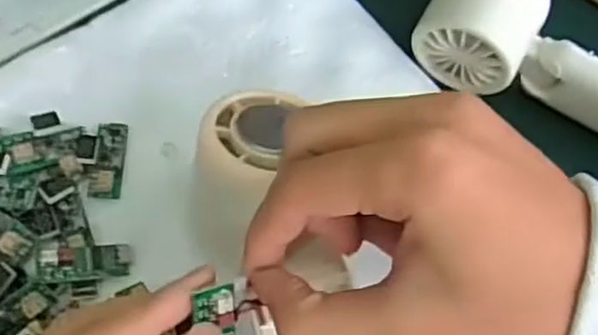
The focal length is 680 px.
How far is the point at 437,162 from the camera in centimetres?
19.3

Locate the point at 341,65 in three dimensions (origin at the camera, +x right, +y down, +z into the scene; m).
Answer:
(0.022, -0.054, 0.356)

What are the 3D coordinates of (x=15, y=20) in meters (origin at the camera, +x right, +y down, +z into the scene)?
(-0.151, -0.079, 0.357)

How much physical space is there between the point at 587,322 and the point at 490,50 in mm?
168

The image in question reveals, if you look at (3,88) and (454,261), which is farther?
(3,88)

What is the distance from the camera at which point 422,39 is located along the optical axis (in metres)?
0.349

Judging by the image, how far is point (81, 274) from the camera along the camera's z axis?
287 mm

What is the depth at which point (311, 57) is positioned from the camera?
0.359 meters

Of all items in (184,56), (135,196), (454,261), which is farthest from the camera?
(184,56)

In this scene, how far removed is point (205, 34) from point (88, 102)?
7.1 centimetres

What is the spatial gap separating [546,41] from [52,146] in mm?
247

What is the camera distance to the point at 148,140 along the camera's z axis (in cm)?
32.8

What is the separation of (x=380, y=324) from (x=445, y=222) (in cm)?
3.7

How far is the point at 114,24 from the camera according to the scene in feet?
1.147

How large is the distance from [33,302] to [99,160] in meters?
0.072

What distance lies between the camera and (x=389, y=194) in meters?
0.198

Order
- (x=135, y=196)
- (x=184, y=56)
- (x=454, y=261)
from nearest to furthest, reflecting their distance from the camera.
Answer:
1. (x=454, y=261)
2. (x=135, y=196)
3. (x=184, y=56)

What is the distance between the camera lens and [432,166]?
19.2 cm

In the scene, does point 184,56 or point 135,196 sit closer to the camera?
point 135,196

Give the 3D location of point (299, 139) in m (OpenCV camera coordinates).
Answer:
(0.000, -0.009, 0.221)

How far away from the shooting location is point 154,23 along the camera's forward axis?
0.352 m

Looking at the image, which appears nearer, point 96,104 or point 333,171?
point 333,171
